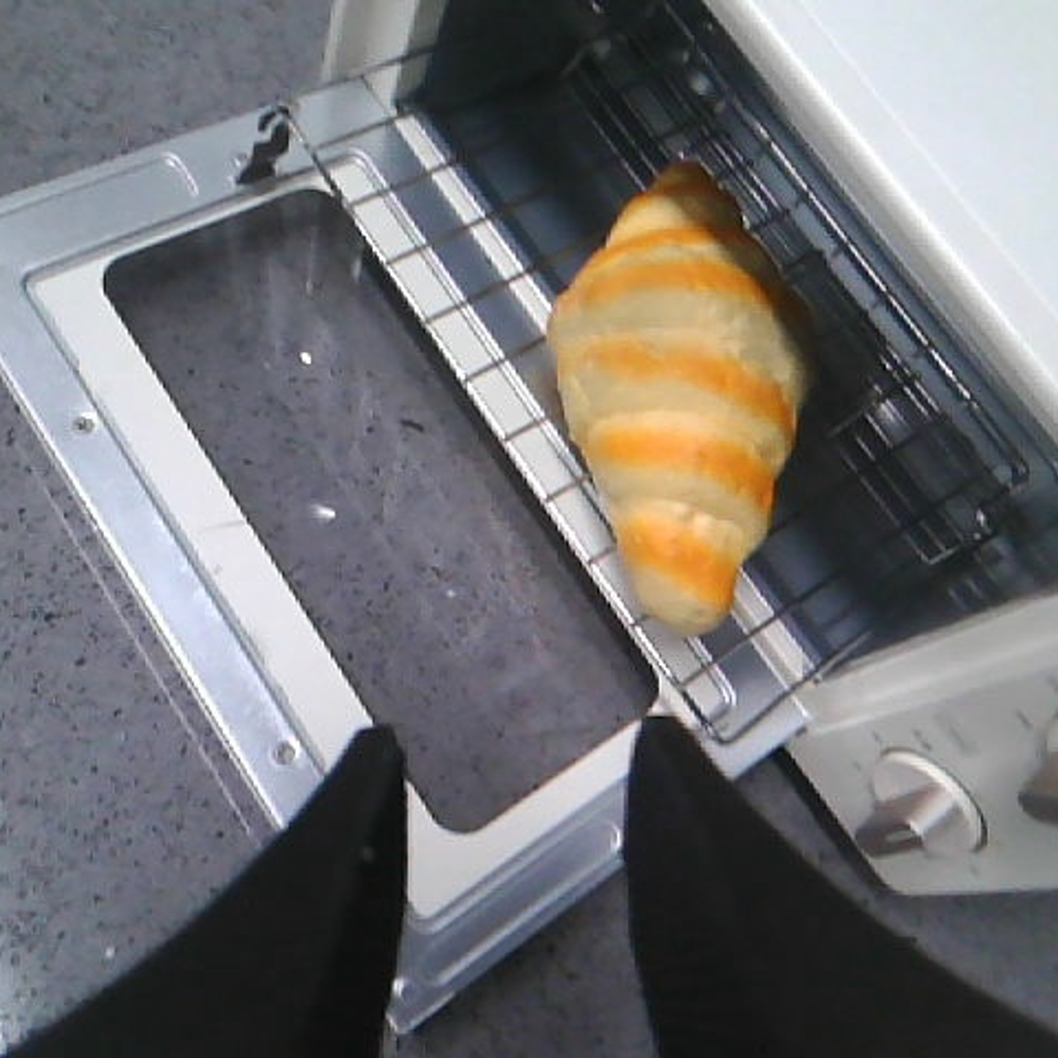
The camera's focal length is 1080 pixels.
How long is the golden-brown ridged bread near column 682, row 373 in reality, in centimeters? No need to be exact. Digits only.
11
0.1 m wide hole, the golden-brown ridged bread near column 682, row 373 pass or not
Yes
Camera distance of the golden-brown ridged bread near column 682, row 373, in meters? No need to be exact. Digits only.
0.30
